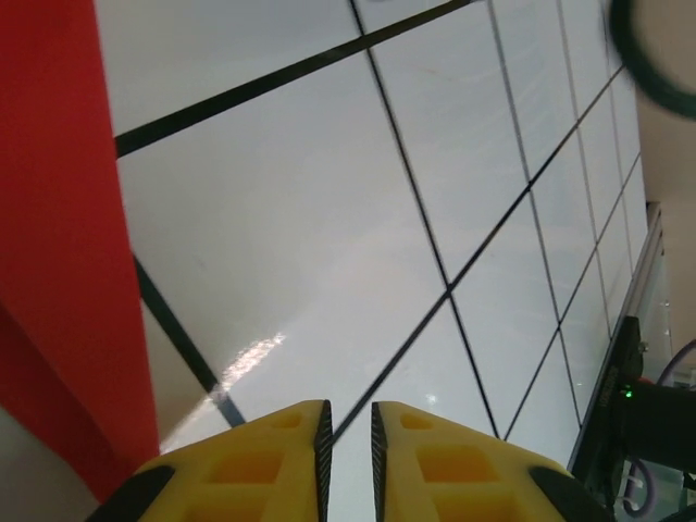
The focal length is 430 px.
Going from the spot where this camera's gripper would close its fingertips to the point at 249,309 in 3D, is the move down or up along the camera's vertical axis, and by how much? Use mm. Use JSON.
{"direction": "up", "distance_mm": 22}

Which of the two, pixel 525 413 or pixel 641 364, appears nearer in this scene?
pixel 525 413

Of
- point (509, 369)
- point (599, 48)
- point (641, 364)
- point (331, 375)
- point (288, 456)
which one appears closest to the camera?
point (288, 456)

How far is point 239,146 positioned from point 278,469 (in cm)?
7.5

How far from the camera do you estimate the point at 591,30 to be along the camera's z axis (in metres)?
0.32

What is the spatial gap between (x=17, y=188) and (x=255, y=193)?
5.0 centimetres

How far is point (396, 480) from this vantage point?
60 millimetres

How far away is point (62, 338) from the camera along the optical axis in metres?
0.08

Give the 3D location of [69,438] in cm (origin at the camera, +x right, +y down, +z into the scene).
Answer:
(-5.3, 3.3, 8.1)

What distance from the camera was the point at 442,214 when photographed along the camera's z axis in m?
0.17

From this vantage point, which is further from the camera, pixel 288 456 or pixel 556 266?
pixel 556 266

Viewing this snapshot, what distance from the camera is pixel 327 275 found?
0.427ft

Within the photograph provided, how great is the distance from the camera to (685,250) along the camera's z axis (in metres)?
0.56

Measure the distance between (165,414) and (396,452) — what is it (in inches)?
2.21

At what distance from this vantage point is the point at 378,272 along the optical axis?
14.8 cm

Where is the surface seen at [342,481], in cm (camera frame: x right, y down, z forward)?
(-0.1, 7.0, 13.7)

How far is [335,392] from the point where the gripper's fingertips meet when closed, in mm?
41

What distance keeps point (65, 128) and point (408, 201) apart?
0.11m

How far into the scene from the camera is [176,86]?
9.5 centimetres

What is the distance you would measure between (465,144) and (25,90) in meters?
0.16

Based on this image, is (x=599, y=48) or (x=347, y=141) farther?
(x=599, y=48)

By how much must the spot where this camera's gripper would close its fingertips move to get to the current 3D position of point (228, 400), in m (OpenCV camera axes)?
(-0.031, 0.000, 0.013)

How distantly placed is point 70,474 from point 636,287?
1.693ft

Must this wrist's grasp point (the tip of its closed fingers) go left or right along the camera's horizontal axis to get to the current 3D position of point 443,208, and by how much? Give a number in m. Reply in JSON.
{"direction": "right", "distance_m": 0.038}

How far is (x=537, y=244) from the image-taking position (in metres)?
0.25

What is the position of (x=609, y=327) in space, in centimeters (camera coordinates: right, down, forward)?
(23.2, 5.7, 37.5)

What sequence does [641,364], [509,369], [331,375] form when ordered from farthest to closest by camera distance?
[641,364] > [509,369] > [331,375]
